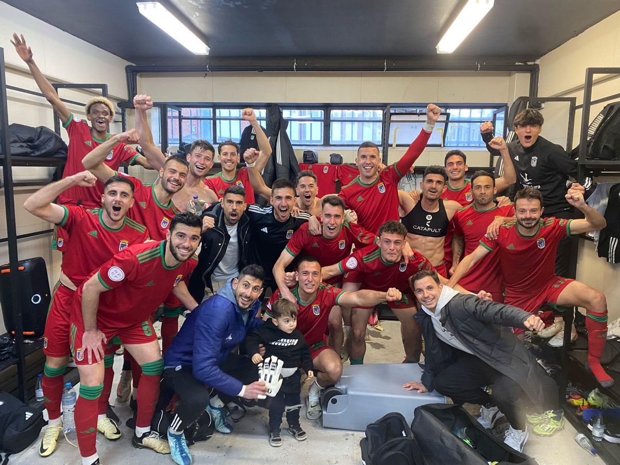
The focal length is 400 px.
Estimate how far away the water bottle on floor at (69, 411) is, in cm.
252.0
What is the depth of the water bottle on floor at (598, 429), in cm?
242.4
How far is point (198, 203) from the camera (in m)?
3.11
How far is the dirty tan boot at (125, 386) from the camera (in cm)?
288.9
